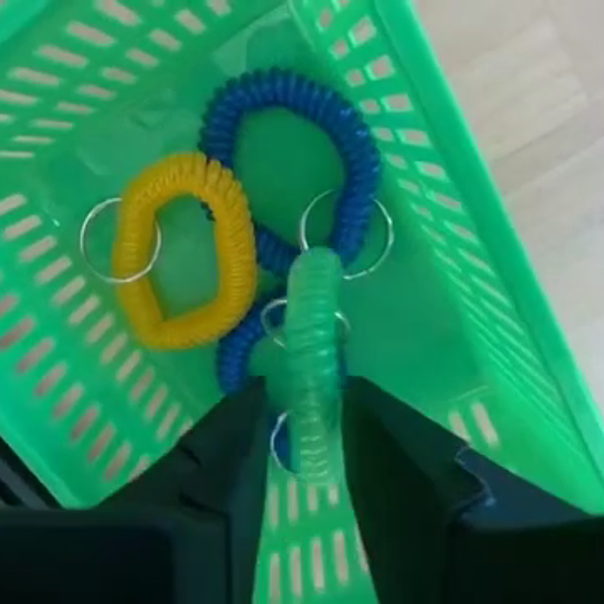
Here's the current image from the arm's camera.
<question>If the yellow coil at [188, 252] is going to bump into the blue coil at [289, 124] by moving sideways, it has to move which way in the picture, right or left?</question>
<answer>Right.</answer>
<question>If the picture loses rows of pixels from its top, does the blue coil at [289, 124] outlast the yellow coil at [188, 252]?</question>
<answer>No.</answer>
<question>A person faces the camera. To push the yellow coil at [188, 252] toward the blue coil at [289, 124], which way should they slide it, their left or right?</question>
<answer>Left.</answer>
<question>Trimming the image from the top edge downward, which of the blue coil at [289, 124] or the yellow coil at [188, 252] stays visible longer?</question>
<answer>The yellow coil.</answer>
